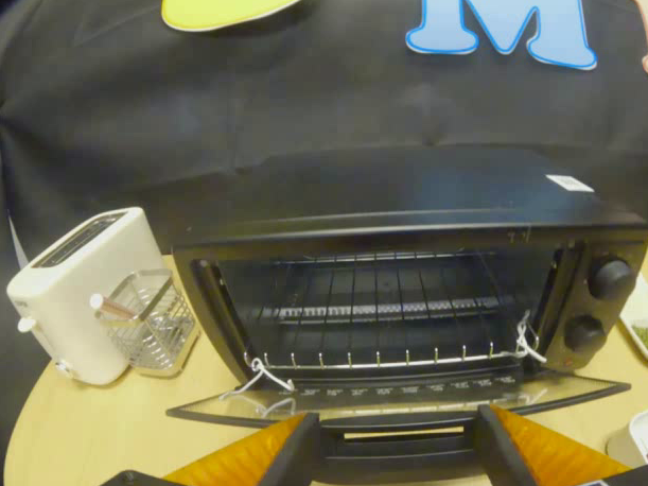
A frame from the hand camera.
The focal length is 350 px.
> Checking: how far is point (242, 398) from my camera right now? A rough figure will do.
Depth: 32 cm.
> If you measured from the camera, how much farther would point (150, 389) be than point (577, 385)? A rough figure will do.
That's about 10 cm.
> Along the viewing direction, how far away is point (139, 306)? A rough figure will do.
The camera is 41 cm from point (139, 306).
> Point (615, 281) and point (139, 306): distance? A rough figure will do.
Roughly 52 cm in a straight line.
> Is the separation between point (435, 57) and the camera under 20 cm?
No.
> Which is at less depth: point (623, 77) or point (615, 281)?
Point (615, 281) is closest.
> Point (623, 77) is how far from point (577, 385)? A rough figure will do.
approx 60 cm
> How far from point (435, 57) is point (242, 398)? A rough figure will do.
Approximately 58 cm.
